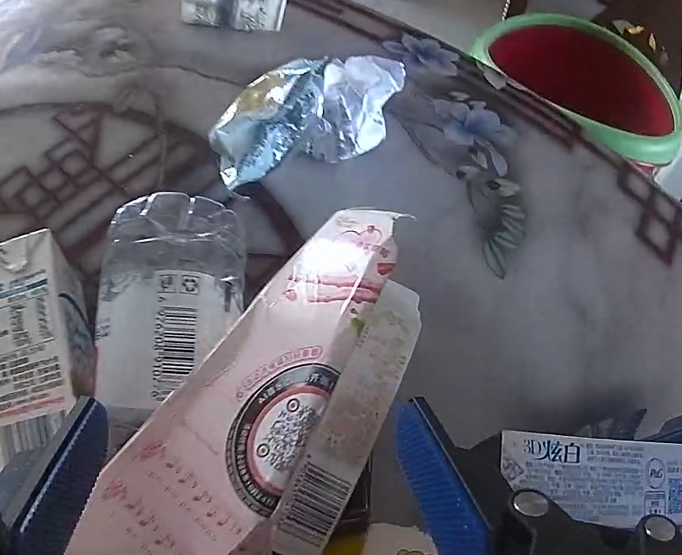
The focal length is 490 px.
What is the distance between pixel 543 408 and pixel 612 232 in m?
0.146

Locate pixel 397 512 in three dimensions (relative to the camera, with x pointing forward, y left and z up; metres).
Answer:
(0.195, -0.028, -0.101)

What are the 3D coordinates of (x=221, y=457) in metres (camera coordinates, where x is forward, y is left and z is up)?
(0.122, 0.031, -0.048)

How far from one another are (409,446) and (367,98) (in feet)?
0.662

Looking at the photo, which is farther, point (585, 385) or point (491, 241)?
point (491, 241)

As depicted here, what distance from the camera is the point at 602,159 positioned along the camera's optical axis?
337 mm

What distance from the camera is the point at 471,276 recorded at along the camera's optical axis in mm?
265

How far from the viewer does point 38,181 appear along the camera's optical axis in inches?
10.26

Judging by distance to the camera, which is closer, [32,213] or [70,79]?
[32,213]

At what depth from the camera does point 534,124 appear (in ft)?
1.128

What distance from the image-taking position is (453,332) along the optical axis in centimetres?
24.5

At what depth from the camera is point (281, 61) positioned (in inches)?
13.66

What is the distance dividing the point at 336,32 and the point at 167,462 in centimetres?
37.0

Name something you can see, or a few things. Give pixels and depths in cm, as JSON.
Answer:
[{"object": "bin", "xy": [581, 87], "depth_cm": 54.6}, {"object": "pink packet", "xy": [254, 446], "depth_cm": 12.2}]

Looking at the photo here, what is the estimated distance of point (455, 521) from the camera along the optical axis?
0.081 m

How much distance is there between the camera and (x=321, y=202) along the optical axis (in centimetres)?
27.7

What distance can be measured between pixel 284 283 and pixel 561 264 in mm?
202

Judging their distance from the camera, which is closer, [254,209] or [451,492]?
[451,492]
